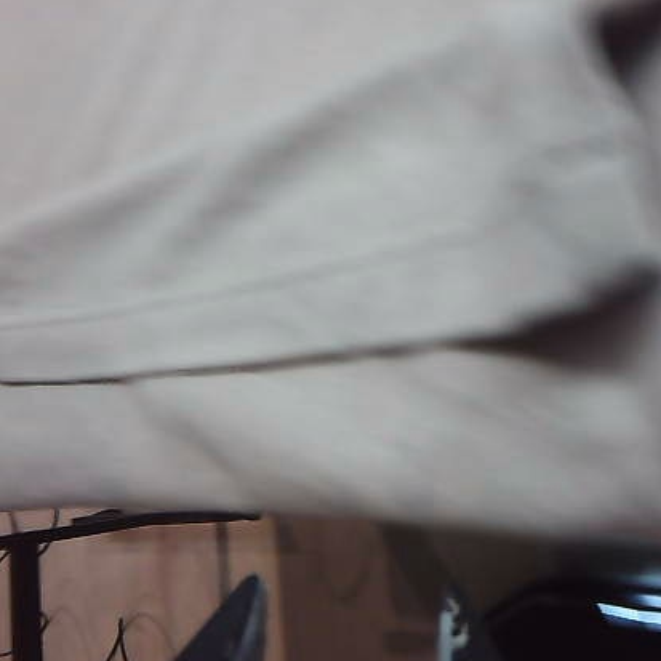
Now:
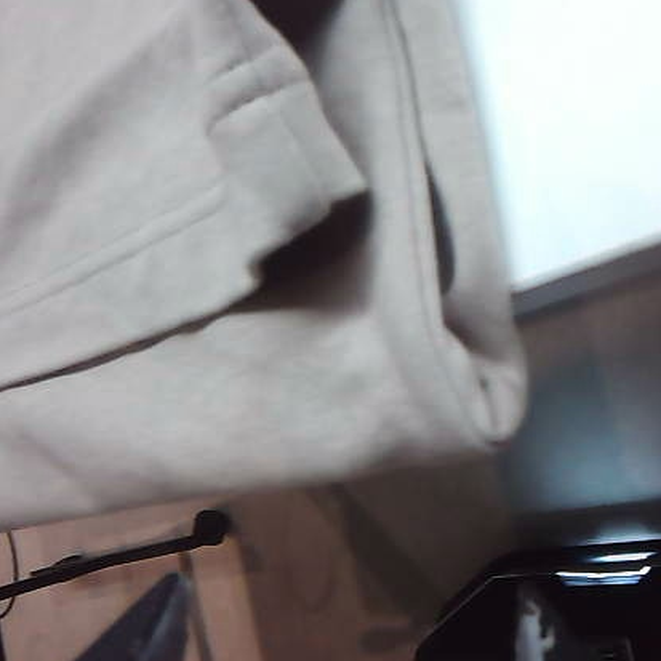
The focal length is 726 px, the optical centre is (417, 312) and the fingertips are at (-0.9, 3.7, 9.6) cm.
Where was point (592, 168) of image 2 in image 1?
out of view
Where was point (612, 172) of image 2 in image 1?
out of view
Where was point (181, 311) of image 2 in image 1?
[392, 335]
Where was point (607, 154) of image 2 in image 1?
out of view
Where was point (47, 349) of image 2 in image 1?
[226, 344]
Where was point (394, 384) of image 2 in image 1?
[652, 460]
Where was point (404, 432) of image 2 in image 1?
[653, 511]
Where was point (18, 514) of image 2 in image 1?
[156, 497]
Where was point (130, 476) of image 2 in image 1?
[293, 484]
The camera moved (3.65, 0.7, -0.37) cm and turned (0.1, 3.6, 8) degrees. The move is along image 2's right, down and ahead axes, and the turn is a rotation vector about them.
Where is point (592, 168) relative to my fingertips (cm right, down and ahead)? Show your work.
In image 1: out of view, so can't triangulate
Estimated depth ≈ 11.3 cm
Right of the camera = (x − centre x) × depth / focal length = (592 − 417) × 11.3 / 726 = 2.7 cm
Down from the camera = (y − centre y) × depth / focal length = (168 − 312) × 11.3 / 726 = -2.2 cm
Offset = (right, down, depth) − fingertips = (2.7, -2.2, 11.3) − (-0.9, 3.7, 9.6) = (3.6, -5.9, 1.7) cm
If I closed now, would that point be between the fingertips? no
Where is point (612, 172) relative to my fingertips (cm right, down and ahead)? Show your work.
In image 1: out of view, so can't triangulate
Estimated depth ≈ 11.1 cm
Right of the camera = (x − centre x) × depth / focal length = (612 − 417) × 11.1 / 726 = 3.0 cm
Down from the camera = (y − centre y) × depth / focal length = (172 − 312) × 11.1 / 726 = -2.1 cm
Offset = (right, down, depth) − fingertips = (3.0, -2.1, 11.1) − (-0.9, 3.7, 9.6) = (3.9, -5.8, 1.5) cm
If I closed now, would that point be between the fingertips? no
